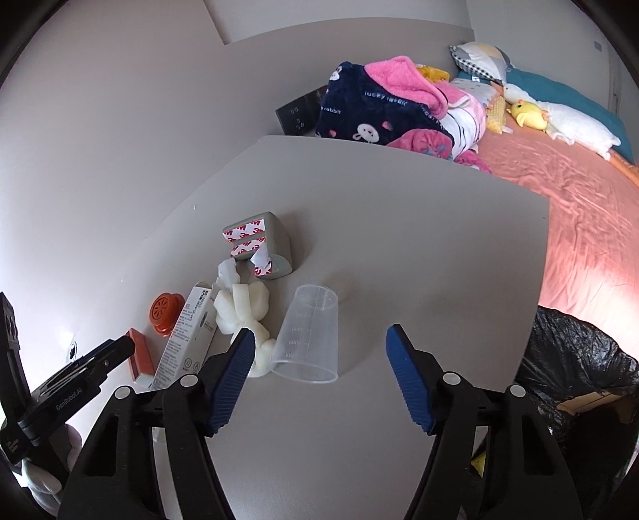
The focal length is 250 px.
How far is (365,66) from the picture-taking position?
1.187 feet

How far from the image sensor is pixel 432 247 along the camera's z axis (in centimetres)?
18.6

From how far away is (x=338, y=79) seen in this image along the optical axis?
1.287ft

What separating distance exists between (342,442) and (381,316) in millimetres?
90

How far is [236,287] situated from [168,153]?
1.027ft

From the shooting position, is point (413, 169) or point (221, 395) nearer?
point (221, 395)

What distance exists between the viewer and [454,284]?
0.163 m

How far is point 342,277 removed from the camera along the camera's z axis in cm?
19.5

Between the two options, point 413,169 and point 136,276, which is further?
point 136,276

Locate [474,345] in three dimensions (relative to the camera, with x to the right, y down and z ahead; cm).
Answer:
(10.2, 5.0, 13.4)

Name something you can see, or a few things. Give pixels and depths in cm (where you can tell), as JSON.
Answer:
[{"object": "clear cup", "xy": [310, 339]}, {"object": "carton", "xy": [187, 331], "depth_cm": 17.2}, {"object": "bed", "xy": [578, 207]}, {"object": "black bag", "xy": [578, 360]}, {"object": "foam", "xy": [243, 308], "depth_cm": 17.0}]

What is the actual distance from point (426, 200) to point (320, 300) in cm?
14.8

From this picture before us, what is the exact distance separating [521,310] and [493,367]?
0.050 meters

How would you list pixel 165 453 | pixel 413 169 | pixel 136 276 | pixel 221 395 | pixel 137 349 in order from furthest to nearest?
1. pixel 136 276
2. pixel 413 169
3. pixel 137 349
4. pixel 165 453
5. pixel 221 395

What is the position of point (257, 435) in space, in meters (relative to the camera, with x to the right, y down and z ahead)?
(-0.044, 0.114, 0.138)

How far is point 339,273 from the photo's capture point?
0.198 metres

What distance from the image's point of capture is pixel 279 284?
0.682 feet

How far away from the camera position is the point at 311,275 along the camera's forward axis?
204 millimetres
